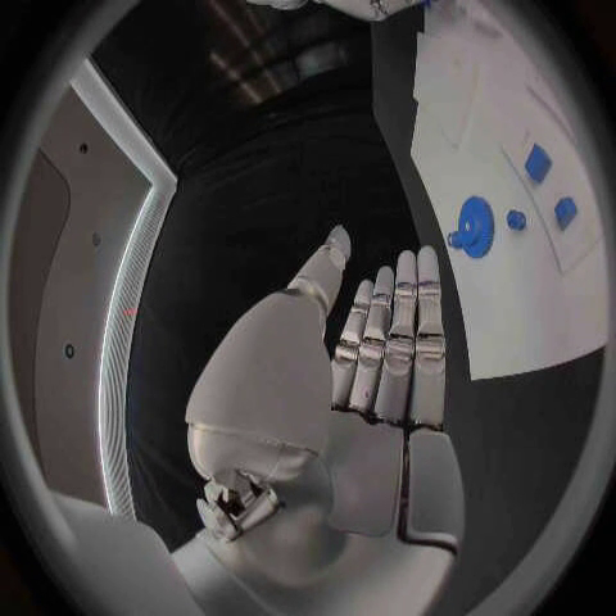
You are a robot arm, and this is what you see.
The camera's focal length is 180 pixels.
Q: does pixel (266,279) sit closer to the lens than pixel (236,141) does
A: Yes
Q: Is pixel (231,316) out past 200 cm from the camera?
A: No
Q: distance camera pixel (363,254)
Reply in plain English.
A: Looking through the camera, pixel (363,254) is about 74.4 cm away.
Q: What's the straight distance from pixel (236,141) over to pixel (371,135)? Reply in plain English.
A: In the real scene, pixel (236,141) and pixel (371,135) are separated by 106.4 cm, point to point.
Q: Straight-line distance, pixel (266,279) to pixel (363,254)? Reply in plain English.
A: Pixel (363,254) lies at a distance from pixel (266,279) of about 46.6 cm.
